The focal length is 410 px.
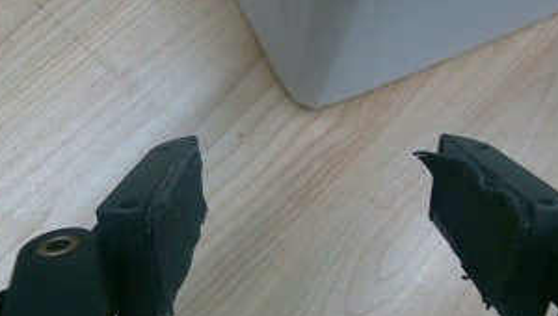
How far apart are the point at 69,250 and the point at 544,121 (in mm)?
235

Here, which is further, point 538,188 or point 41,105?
point 41,105

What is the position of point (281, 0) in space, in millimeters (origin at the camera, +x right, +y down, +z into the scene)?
(1, -62, 162)

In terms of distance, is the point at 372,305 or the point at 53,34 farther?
the point at 53,34

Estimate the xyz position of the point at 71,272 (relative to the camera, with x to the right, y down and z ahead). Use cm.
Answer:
(-3.5, 1.9, 6.8)

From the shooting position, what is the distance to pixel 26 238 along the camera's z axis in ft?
0.595

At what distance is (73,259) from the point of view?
0.071 metres

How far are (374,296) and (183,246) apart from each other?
0.395 feet

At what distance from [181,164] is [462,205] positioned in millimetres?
67

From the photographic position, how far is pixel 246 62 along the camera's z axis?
0.215 metres

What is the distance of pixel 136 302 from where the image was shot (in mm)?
80

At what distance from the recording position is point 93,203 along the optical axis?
188 mm

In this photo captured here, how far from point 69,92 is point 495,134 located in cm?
22.0

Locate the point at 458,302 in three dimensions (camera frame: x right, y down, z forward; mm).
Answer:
(85, 68, 185)

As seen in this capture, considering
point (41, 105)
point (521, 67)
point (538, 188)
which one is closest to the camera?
point (538, 188)

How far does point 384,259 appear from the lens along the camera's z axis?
189 mm

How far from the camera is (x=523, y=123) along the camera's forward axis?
0.215 metres

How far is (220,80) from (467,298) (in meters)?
0.162

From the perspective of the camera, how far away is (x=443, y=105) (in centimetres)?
21.5

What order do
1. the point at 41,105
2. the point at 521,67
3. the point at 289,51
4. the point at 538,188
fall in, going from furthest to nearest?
1. the point at 521,67
2. the point at 41,105
3. the point at 289,51
4. the point at 538,188

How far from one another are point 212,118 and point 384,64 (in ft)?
0.284

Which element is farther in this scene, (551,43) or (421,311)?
(551,43)

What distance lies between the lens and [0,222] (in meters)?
0.183
